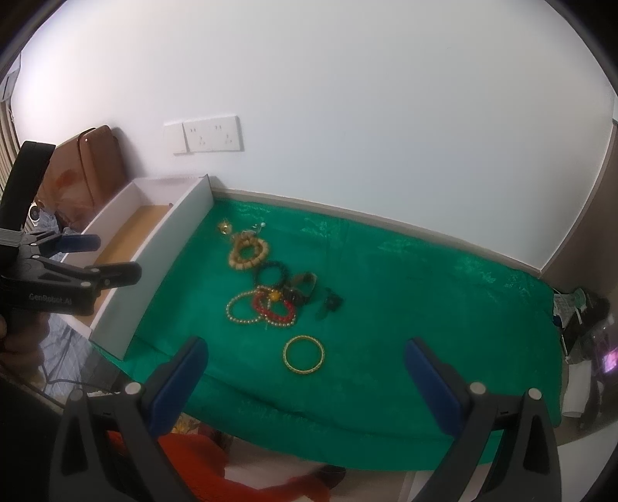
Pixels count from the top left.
Guess how far the green cloth near (x=425, y=301) is from the lens. Use millimetres. Answer: 435mm
i need the depth for the spot at (x=156, y=152)
Use millimetres. Answer: 562mm
In this photo, does the white box near (x=170, y=247) lie less than 600mm from the point the shot was taken from? Answer: Yes
Find the depth of the spot at (x=304, y=87). Use millimetres. Answer: 362mm
Compare the depth of the spot at (x=151, y=423) and the spot at (x=233, y=92). Which is farther? Answer: The spot at (x=233, y=92)
